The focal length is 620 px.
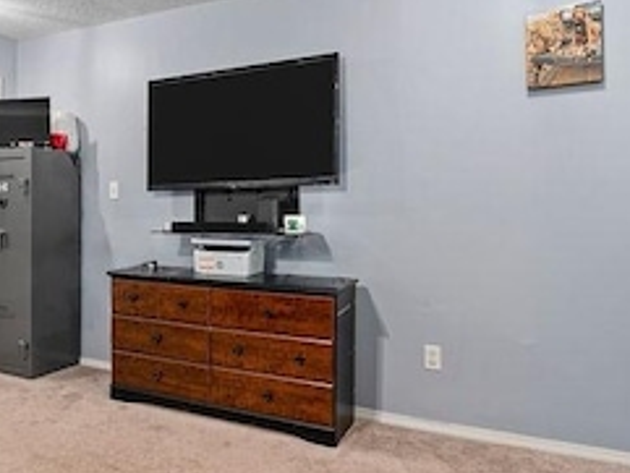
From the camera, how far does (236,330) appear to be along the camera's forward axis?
316 centimetres

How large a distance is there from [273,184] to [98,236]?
1381 mm

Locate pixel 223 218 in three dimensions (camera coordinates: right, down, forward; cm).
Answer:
(-58, -12, 366)

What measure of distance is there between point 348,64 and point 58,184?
1984mm

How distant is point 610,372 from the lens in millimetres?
3067

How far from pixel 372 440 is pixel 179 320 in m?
1.12

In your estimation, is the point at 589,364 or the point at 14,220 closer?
the point at 589,364

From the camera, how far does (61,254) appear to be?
3.88m

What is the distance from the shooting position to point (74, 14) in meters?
3.75

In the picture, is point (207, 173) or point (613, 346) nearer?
point (613, 346)

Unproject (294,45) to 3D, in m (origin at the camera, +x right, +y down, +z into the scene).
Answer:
(-0.16, -1.10, 3.54)

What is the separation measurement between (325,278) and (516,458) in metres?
1.17

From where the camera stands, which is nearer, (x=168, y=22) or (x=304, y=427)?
(x=304, y=427)

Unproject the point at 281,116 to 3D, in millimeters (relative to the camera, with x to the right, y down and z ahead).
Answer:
(-229, -680, 3461)

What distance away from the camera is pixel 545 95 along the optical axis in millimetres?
3132

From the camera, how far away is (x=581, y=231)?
122 inches

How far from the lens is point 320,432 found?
9.83 feet

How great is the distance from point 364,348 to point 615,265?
1191 millimetres

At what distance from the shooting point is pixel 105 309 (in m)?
4.02

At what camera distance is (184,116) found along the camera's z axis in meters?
3.65

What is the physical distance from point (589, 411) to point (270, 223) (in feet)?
5.65
